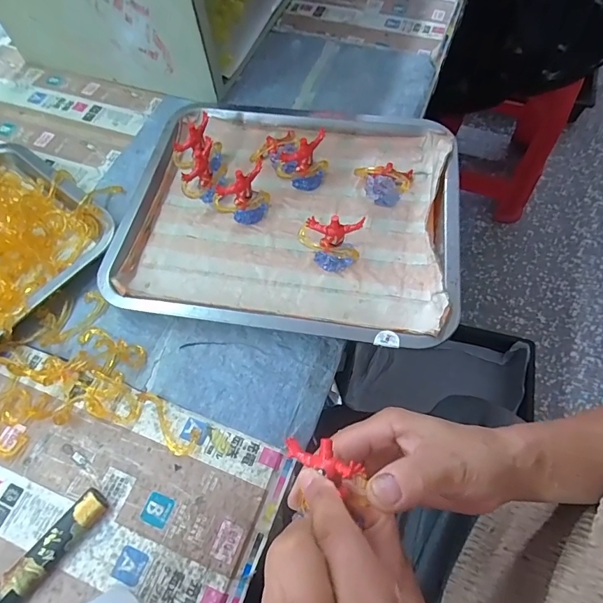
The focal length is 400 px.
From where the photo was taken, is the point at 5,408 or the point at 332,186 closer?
the point at 5,408

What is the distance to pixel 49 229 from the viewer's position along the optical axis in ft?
1.277

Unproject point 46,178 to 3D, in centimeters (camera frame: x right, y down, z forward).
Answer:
(-26.5, -12.8, 41.5)

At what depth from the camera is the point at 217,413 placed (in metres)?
0.316

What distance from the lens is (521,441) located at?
0.259 meters

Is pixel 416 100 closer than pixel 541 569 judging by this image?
No

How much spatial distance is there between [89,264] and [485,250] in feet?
3.703

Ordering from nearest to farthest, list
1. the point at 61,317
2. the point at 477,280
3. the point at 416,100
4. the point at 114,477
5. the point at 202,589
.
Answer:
the point at 202,589 < the point at 114,477 < the point at 61,317 < the point at 416,100 < the point at 477,280

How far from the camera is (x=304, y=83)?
19.50 inches

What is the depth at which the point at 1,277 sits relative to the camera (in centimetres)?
36.4

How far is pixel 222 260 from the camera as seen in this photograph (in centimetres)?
37.9

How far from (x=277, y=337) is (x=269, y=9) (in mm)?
483

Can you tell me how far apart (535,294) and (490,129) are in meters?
0.640

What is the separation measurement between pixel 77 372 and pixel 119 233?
13.1 centimetres

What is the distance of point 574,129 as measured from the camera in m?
1.370

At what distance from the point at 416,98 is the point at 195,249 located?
0.315 m

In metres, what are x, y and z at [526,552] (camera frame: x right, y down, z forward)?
(0.175, 0.195, 0.310)

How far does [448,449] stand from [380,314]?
137 millimetres

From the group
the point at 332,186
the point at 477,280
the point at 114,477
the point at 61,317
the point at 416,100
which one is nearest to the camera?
the point at 114,477

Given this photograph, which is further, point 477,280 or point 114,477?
point 477,280

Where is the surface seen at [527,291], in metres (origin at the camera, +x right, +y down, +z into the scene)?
(0.642, -0.027, 1.135)

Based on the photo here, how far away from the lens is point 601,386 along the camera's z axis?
1019 mm

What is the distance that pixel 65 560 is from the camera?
0.894ft
